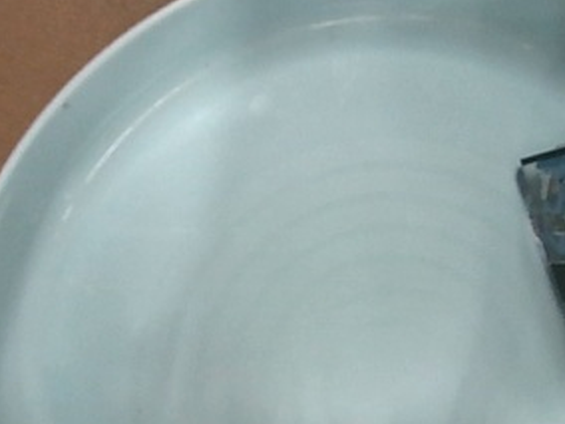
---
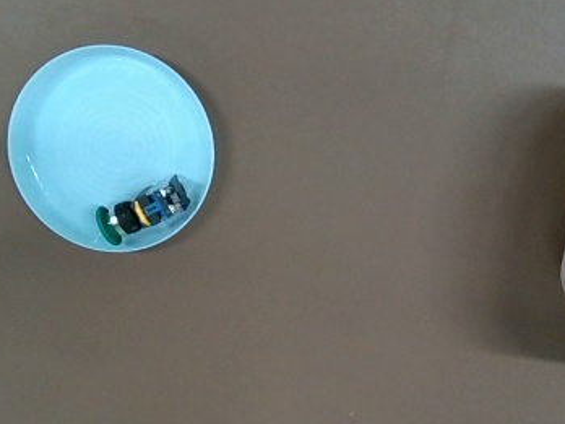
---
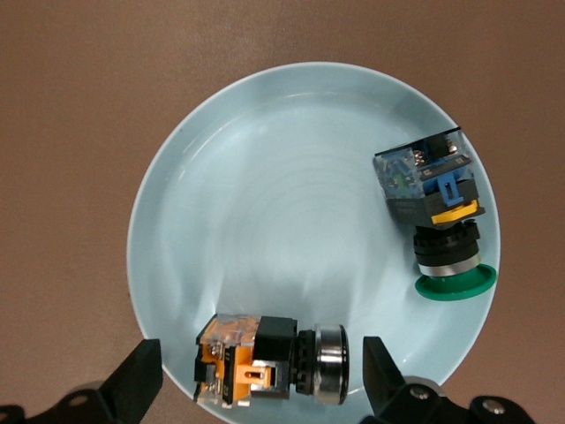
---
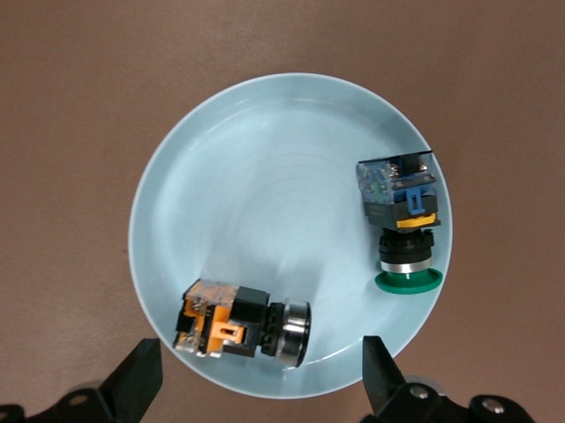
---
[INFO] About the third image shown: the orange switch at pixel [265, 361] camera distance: 14 cm
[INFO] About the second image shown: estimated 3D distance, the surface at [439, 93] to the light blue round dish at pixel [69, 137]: 33 cm
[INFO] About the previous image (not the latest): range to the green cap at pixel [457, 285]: 16 cm
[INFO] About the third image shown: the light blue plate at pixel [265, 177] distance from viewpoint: 18 cm
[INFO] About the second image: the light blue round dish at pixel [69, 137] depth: 57 cm
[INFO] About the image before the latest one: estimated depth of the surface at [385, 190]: 18 cm
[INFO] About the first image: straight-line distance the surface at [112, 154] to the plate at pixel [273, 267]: 4 cm
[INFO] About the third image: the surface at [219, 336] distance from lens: 15 cm
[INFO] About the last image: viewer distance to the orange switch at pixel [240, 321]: 17 cm
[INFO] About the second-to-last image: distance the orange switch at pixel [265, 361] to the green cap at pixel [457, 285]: 10 cm
